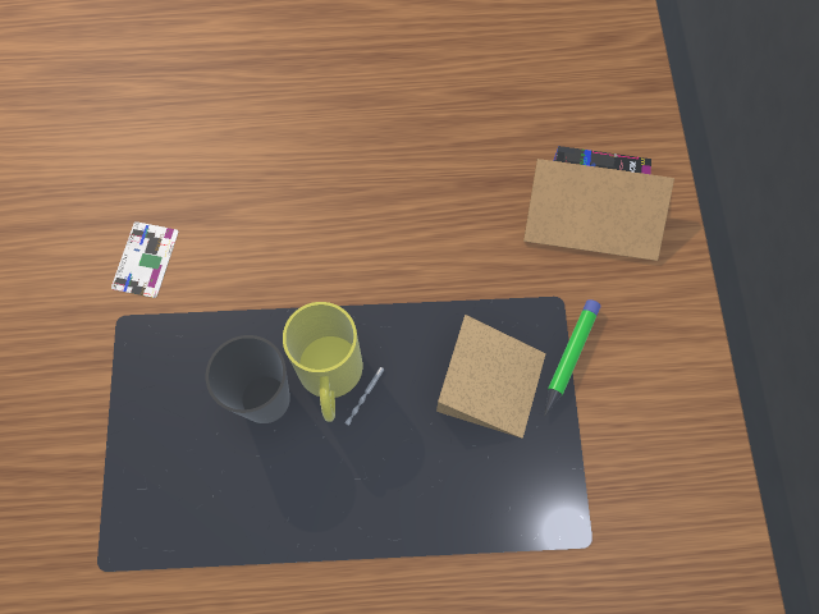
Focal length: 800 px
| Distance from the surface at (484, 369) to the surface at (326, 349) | 174 mm |
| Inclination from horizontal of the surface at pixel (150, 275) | 0 deg |
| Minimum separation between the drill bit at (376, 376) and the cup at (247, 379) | 64 mm |
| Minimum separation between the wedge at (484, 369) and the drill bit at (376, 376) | 67 mm |
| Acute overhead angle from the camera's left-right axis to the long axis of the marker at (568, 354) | 64 deg |
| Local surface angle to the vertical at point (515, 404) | 63 deg |
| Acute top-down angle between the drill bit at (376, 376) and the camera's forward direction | 31 deg |
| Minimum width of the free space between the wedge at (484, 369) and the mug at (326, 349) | 90 mm |
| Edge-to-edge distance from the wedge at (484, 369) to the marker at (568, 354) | 13 mm |
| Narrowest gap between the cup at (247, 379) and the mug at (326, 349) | 4 mm |
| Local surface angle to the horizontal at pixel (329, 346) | 0 deg |
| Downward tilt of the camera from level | 71 deg |
